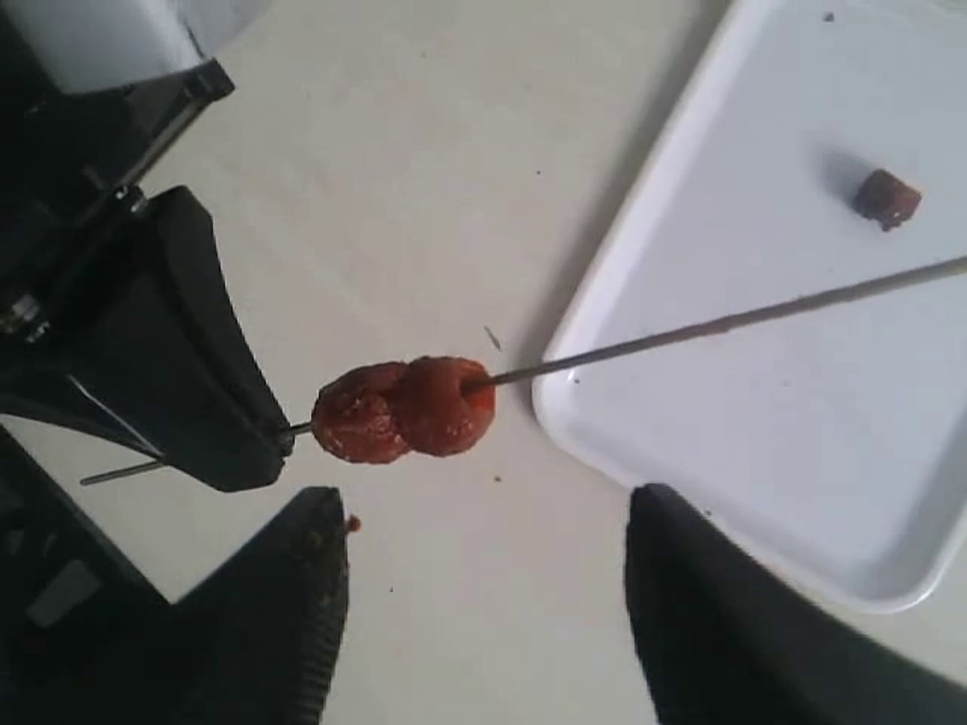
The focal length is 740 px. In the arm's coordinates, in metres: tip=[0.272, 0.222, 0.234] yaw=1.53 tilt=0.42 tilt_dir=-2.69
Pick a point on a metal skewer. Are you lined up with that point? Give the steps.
Metal skewer: pixel (726, 320)
Going straight down, the gripper lands at: (580, 408)
Gap right in the image: about 0.068 m
Gap up in the image: about 0.044 m
Image right, in the arm's axes = (cos(yaw), sin(yaw)) = (cos(1.53), sin(1.53)) = (0.041, 0.999)
Image up, in the arm's axes = (-sin(yaw), cos(yaw)) = (-0.999, 0.041)
Move = gap right * image right + gap up * image up = 0.068 * (0.041, 0.999) + 0.044 * (-0.999, 0.041) = (-0.041, 0.070) m
New position = tip + move = (0.272, 0.222) + (-0.041, 0.070) = (0.231, 0.292) m
Distance to move = sqrt((-0.041)^2 + 0.070^2) = 0.081 m
Lined up (within 0.02 m)? 0.081 >= 0.02, so no
